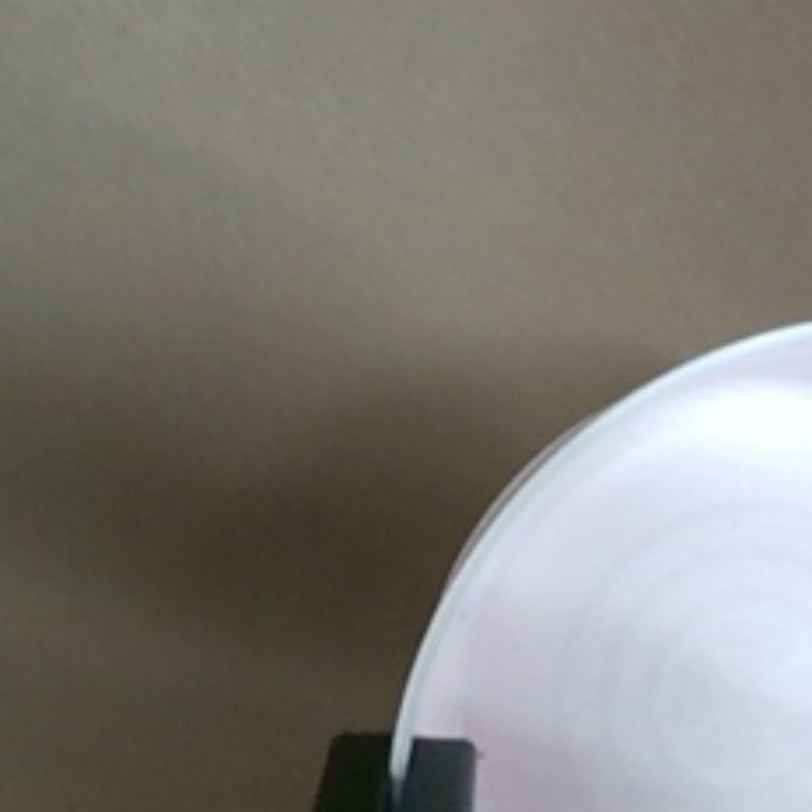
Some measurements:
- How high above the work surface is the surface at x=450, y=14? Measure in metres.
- 0.000 m
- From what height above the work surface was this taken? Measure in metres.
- 0.267 m
